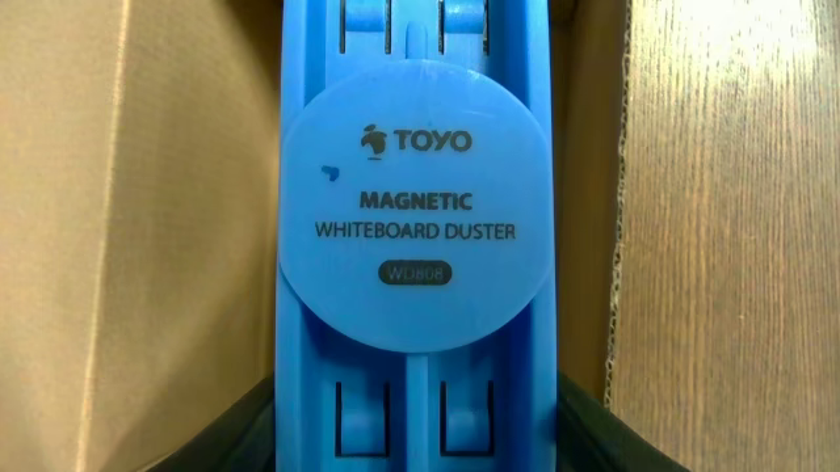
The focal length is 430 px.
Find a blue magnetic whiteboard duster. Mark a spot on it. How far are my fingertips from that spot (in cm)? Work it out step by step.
Where the fingertips would meet: at (416, 388), depth ≈ 9.5 cm
Blue magnetic whiteboard duster: at (418, 325), depth ≈ 7.3 cm
Ahead = object depth − fingertip depth = 7.3 − 9.5 = -2.2 cm
Right of the fingertips ≈ 0.0 cm
Down from the fingertips ≈ -1.9 cm
Straight-line distance = √(ahead² + right² + down²) = √((-2.2)² + 0.0² + (-1.9)²) = 2.9 cm
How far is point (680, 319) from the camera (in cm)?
17.8
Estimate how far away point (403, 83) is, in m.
0.07
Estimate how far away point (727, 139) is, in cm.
17.8
